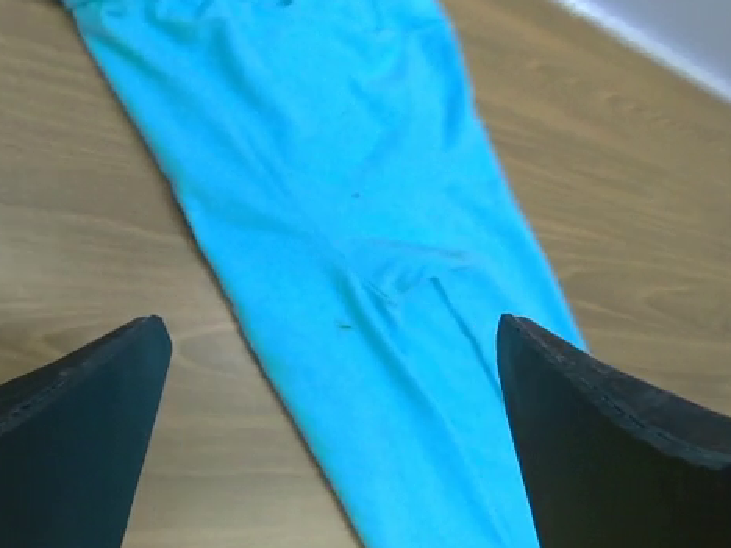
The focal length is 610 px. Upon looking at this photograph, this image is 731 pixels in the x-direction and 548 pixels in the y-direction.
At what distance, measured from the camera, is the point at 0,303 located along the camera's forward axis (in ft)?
0.890

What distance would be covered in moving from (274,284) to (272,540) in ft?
0.459

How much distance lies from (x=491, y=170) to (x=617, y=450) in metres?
0.382

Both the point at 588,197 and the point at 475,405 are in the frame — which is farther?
the point at 588,197

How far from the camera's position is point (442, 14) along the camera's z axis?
418 millimetres

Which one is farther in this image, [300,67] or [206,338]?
[300,67]

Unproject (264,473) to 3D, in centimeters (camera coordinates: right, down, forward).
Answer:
(-5.5, 10.9, 33.5)

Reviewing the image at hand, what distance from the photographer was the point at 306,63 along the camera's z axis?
358 millimetres

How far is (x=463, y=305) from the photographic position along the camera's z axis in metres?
0.411

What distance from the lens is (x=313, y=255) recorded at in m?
0.349

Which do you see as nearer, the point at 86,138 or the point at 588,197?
the point at 86,138

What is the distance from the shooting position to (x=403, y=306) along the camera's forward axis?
0.386 metres

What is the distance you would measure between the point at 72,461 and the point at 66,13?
0.295m

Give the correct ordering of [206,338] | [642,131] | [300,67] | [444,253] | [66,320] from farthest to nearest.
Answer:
[642,131]
[444,253]
[300,67]
[66,320]
[206,338]

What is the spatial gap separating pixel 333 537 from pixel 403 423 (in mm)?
77

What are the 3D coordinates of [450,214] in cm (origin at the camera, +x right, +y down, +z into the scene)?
(5.7, -4.0, 41.2)

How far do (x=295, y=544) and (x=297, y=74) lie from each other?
10.53 inches

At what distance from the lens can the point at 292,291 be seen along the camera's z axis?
1.124ft

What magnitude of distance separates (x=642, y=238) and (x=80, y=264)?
1.535 ft

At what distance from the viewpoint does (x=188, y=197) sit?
12.34 inches

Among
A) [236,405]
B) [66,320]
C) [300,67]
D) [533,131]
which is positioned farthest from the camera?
[533,131]

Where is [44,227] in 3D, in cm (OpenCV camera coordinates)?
(-15.1, -2.2, 28.3)

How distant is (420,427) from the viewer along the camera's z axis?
382mm
